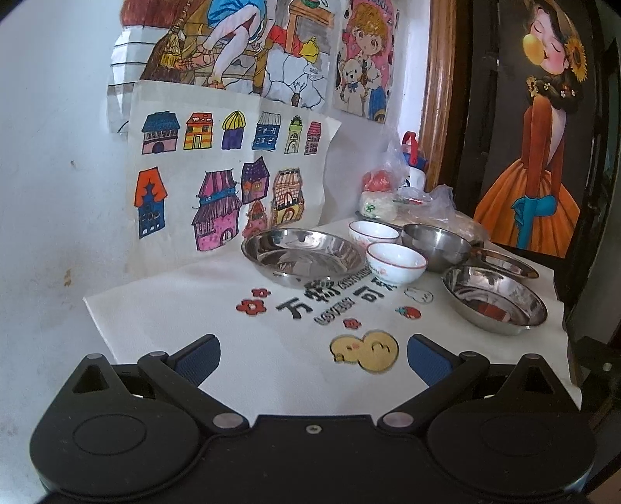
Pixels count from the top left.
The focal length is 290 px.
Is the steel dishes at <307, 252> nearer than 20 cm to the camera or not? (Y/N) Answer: N
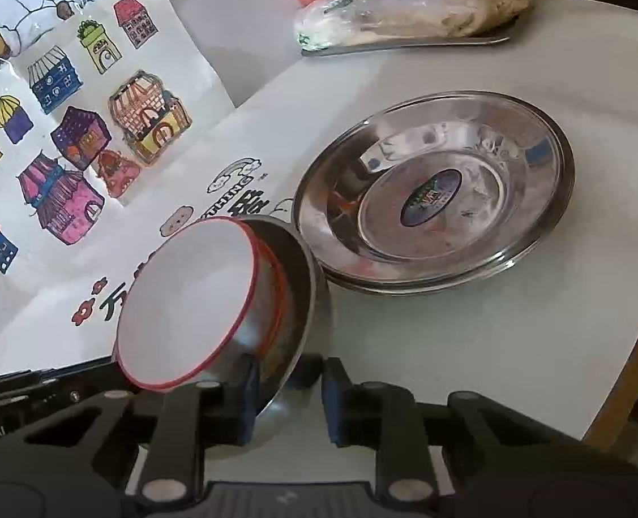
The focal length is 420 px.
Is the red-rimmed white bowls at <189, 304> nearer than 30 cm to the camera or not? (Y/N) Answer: Y
